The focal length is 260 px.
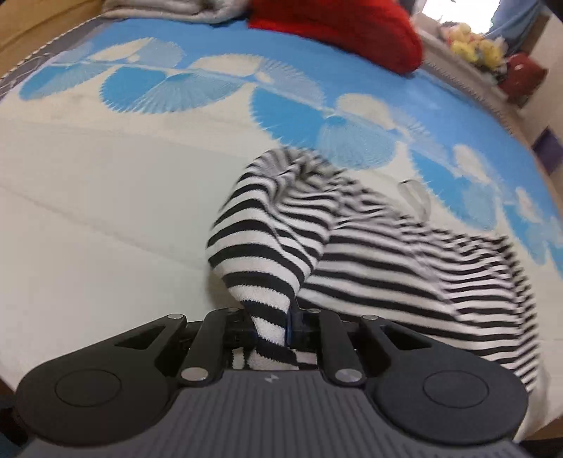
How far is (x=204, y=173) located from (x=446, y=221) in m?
0.361

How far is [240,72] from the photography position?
0.426 m

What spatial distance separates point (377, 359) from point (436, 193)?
0.402 meters

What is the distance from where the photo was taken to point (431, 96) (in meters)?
0.633

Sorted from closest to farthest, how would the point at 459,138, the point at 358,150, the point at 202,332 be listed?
the point at 202,332 < the point at 358,150 < the point at 459,138

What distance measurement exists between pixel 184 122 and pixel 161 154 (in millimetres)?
69

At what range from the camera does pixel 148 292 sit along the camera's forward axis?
0.215 meters

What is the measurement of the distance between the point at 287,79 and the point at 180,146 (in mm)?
275

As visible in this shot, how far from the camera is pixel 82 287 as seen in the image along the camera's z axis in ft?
0.650

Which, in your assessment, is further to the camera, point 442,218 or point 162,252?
point 442,218

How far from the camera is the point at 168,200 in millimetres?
264

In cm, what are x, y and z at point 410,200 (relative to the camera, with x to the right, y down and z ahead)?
(19.7, -4.7, 35.3)

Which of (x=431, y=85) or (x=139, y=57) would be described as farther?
(x=431, y=85)

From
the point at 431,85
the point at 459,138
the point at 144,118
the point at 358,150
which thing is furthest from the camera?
the point at 431,85

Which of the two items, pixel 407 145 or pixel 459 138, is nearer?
pixel 407 145

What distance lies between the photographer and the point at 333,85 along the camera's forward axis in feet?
1.571

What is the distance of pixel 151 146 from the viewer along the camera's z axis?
0.295 meters

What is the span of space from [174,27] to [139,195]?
594 millimetres

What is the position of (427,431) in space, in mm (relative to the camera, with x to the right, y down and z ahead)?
(32, 42, 36)

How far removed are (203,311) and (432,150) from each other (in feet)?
1.666

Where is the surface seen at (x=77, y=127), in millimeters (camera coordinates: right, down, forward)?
(-303, -158, 284)

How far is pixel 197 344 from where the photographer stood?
73mm

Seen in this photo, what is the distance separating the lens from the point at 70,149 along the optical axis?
0.867ft
